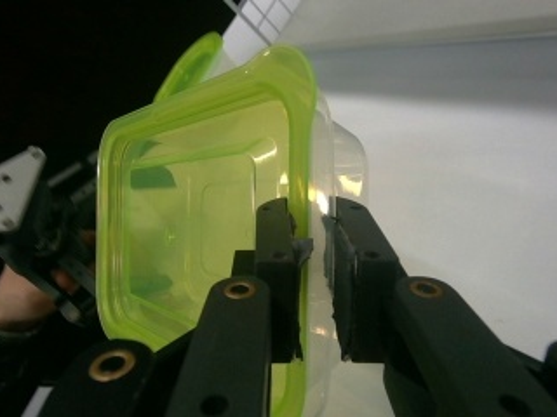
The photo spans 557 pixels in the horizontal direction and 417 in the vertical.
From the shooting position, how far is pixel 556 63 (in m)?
0.182

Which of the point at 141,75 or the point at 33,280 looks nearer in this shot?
the point at 33,280

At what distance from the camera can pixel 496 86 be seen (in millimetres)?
200

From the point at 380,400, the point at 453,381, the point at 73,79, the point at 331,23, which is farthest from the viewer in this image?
the point at 73,79

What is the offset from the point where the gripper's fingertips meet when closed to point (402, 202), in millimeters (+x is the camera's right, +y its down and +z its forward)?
(60, -10, 96)

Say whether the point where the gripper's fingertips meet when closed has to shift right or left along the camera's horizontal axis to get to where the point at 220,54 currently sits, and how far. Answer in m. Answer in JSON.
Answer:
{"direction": "left", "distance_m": 0.063}

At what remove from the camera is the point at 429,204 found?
0.196m

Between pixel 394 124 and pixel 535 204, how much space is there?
10.0cm

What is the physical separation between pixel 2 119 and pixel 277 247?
3.835 ft

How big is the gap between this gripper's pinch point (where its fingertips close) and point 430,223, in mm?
104

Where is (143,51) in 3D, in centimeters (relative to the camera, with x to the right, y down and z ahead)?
(-39.5, -46.1, 110.0)

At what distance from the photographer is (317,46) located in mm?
324

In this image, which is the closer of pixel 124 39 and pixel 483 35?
pixel 483 35

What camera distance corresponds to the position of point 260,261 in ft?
0.269

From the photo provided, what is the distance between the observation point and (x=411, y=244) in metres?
0.193

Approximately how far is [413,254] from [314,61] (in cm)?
22.0

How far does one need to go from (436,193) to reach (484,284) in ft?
0.177

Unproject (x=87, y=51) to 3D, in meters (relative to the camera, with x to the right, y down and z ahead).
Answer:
(-0.523, -0.433, 1.029)

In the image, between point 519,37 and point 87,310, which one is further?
point 87,310

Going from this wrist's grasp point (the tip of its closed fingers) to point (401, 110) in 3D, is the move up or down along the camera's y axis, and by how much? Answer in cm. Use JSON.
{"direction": "up", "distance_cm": 6.9}

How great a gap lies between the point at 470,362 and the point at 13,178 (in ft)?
0.912

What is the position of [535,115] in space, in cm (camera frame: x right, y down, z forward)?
(12.1, -4.4, 17.8)

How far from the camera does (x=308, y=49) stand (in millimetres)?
335

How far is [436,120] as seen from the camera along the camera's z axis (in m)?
0.217

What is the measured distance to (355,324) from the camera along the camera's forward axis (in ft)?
0.268

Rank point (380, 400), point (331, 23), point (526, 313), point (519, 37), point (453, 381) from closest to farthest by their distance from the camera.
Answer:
point (453, 381)
point (526, 313)
point (380, 400)
point (519, 37)
point (331, 23)
